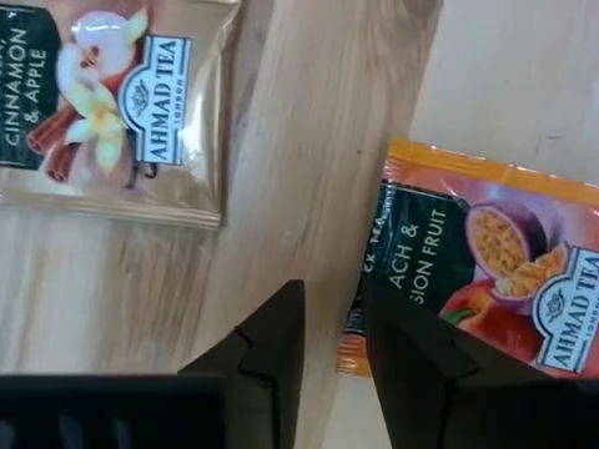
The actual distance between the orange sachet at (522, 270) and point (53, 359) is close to 13.6 centimetres.
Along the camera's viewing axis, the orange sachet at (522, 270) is 10.6 centimetres out.
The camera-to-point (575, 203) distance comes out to 10.5 centimetres.
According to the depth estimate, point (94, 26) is 10.5 centimetres from the camera.
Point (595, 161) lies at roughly 10.8 centimetres from the camera.
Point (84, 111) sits 10.6 centimetres from the camera.
